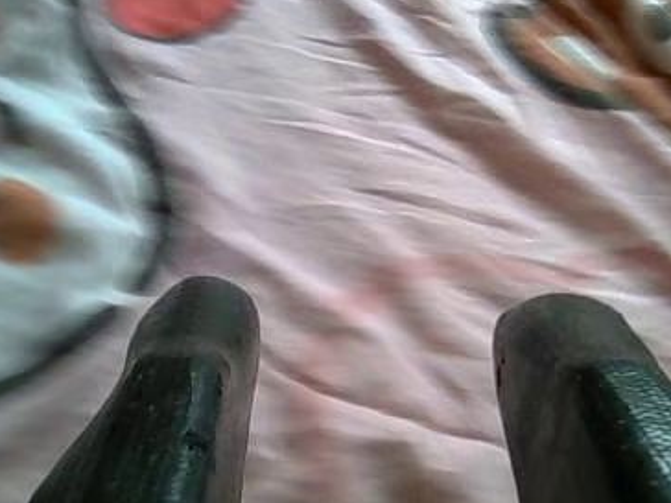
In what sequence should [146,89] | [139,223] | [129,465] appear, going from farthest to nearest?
[146,89], [139,223], [129,465]

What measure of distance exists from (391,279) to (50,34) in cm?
16.0

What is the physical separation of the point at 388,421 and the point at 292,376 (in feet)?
0.102

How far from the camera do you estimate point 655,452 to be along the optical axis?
62 mm

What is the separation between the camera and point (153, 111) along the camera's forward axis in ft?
0.905

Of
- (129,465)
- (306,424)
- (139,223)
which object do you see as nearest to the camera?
(129,465)

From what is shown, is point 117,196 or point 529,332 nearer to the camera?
point 529,332

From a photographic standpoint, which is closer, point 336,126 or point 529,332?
point 529,332

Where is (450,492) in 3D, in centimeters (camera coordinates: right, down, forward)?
(3.2, 6.8, 20.7)

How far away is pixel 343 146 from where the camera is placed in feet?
0.935

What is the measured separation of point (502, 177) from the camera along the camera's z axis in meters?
0.289

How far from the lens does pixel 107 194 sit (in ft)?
0.814

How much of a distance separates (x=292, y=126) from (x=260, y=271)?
0.071m

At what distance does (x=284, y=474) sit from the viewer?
20.4 centimetres

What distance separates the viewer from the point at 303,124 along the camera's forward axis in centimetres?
28.8

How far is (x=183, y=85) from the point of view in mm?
288

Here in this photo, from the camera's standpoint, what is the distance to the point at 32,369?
0.687ft

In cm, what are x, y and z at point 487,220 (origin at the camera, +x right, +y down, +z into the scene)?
(5.6, -1.1, 27.5)

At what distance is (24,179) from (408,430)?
5.81 inches

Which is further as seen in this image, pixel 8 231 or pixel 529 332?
pixel 8 231

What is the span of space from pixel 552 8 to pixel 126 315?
26.0 centimetres

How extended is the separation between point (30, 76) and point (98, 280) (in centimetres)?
9.0

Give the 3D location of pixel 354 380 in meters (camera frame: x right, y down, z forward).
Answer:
(0.006, 0.039, 0.223)
